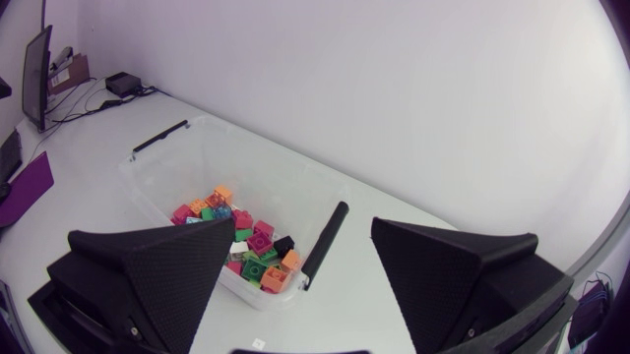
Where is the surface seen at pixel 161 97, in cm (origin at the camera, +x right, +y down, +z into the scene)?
(-57.7, -27.2, 73.3)

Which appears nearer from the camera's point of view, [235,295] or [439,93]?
[235,295]

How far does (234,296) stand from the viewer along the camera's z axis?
0.984 ft

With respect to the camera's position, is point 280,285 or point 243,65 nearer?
point 280,285

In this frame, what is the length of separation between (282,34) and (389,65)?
264 millimetres

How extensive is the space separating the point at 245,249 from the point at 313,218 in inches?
4.85

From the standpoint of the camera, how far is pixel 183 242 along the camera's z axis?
0.063 meters

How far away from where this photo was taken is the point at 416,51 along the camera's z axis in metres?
0.379

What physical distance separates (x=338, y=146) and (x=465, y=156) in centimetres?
33.1

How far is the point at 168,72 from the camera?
2.288 ft

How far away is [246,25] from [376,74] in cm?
35.8

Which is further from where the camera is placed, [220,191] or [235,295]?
[220,191]

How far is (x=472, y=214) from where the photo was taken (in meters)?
0.496

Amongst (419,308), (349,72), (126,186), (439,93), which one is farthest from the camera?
(349,72)

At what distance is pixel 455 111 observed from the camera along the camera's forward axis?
0.404 m

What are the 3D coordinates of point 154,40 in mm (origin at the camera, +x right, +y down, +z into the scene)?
(-614, -506, 644)

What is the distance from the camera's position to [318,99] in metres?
0.536

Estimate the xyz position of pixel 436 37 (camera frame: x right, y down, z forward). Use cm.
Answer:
(26.3, -25.8, 34.1)

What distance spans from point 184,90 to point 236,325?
0.768m

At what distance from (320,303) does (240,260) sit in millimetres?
150

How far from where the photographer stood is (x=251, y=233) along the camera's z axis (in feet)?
1.201

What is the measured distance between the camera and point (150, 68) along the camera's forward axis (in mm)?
732

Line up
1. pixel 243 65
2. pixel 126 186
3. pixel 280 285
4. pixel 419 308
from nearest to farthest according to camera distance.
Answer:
pixel 419 308
pixel 126 186
pixel 280 285
pixel 243 65
